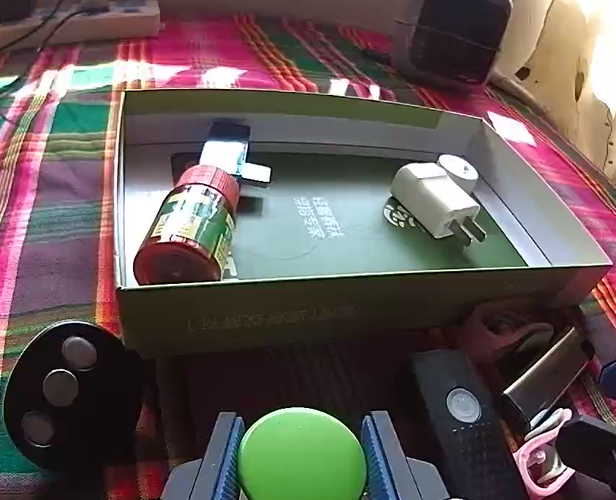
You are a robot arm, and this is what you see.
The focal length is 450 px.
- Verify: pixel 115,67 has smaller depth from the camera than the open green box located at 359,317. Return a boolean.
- false
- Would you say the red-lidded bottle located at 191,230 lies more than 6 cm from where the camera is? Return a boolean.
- true
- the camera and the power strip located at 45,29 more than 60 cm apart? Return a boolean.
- false
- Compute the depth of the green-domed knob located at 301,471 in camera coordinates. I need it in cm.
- approx. 9.4 cm
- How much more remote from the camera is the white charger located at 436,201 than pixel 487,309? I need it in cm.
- approx. 4.8 cm
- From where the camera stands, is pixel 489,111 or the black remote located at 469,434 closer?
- the black remote located at 469,434
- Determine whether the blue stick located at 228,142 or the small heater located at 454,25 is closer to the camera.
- the blue stick
